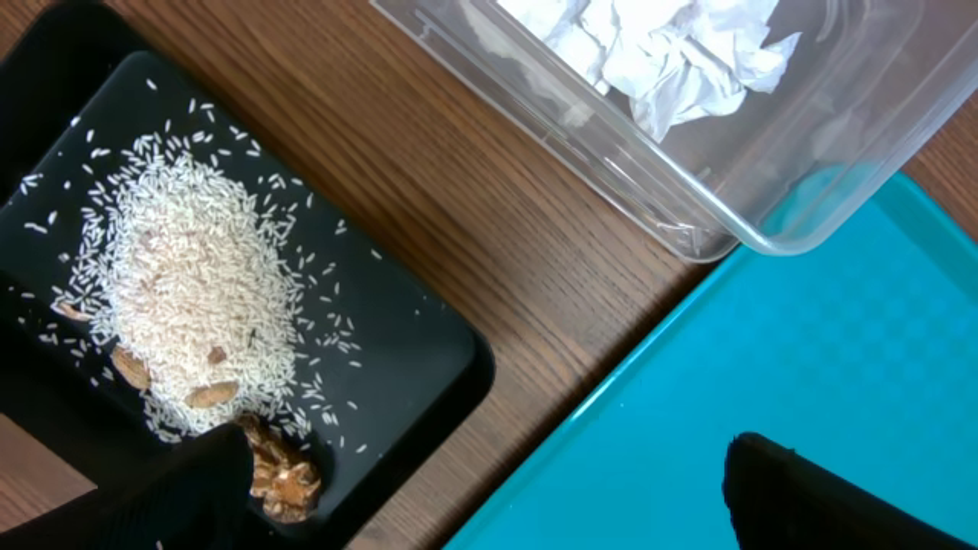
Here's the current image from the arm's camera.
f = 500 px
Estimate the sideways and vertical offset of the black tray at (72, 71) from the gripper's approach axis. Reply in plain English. The gripper should go 8.4 in to the left and 2.2 in up.
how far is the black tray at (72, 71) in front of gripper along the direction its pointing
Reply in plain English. About 7.8 in along the axis.
